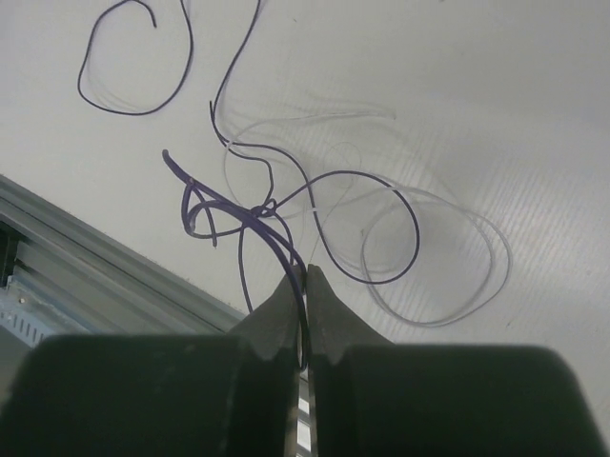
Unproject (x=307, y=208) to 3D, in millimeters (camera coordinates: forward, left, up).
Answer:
(288, 0, 15)

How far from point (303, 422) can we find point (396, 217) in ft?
0.632

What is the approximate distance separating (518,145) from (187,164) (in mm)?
254

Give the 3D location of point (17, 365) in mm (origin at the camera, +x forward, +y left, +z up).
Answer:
(420, 335, -160)

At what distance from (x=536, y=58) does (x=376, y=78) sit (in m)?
0.100

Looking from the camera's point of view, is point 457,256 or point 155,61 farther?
point 155,61

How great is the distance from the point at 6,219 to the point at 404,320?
432mm

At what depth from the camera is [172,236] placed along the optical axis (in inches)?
13.01

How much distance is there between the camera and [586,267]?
0.767 feet

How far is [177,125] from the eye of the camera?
319mm

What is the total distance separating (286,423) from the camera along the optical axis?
6.4cm

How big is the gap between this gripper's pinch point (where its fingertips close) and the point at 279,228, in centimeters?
14.9

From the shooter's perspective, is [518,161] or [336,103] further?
[336,103]

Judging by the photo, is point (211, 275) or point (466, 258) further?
point (211, 275)

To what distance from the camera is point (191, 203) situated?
32.3 centimetres

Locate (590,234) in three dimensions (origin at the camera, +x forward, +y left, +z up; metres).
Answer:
(0.232, -0.179, -0.005)

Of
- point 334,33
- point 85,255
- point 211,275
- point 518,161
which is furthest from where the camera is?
point 85,255

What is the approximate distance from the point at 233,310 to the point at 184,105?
0.596 ft

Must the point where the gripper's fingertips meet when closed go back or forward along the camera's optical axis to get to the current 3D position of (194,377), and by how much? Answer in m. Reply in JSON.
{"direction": "back", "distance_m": 0.119}

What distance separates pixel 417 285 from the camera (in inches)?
10.51

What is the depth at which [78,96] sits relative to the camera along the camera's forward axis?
13.91 inches

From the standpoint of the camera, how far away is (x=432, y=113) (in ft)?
0.834

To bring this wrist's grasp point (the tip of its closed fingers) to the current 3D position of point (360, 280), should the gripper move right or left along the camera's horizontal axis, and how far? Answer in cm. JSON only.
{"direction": "right", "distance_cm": 4.2}

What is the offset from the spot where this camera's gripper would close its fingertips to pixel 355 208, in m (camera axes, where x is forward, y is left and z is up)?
(0.127, -0.038, 0.032)

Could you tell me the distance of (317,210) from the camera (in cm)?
28.5

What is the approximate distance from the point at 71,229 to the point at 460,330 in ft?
1.225

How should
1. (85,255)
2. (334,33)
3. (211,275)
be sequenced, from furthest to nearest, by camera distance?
1. (85,255)
2. (211,275)
3. (334,33)
